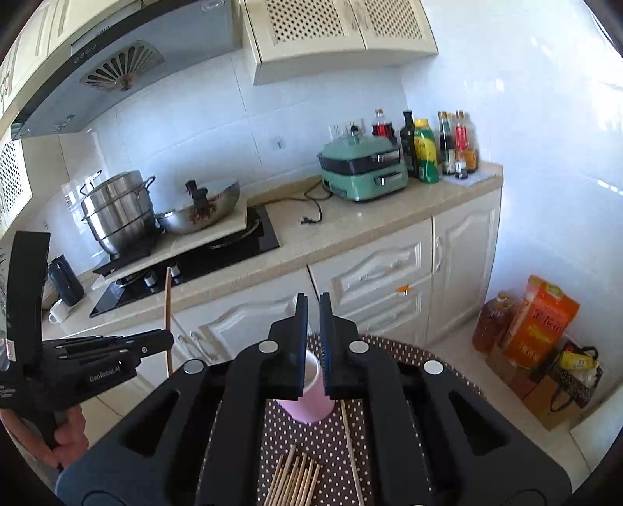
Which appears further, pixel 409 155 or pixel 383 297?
pixel 409 155

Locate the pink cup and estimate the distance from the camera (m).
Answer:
[312,401], 0.260 m

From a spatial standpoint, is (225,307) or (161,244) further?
(161,244)

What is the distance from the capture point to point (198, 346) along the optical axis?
608 millimetres

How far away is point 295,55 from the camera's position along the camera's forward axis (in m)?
0.597

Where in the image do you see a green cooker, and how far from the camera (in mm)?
(362, 167), 691 mm

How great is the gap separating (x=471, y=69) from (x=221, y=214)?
3.420ft

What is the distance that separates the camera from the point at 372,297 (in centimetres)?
70.6

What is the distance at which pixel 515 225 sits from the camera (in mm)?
689

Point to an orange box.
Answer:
(537, 319)

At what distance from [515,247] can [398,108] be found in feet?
2.851

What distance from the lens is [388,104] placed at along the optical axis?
40.58 inches

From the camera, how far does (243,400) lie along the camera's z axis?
0.174 feet

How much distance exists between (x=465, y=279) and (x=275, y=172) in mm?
946

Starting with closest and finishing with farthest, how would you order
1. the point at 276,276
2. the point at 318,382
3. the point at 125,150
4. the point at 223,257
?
the point at 318,382 → the point at 276,276 → the point at 223,257 → the point at 125,150

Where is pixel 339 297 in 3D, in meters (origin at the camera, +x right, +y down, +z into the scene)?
(0.075, 0.164, 0.672)

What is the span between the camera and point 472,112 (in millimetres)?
693

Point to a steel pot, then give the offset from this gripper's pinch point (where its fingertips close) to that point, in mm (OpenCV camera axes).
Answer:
[117, 210], offset (-629, -130, 448)

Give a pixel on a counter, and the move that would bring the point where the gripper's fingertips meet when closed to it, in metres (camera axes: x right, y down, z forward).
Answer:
[351,226], offset (0.100, -0.073, 0.512)

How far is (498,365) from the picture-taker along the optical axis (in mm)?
713

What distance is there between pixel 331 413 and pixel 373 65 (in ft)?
4.122

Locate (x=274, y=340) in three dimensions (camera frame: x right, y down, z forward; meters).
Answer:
(-0.014, 0.037, 0.083)
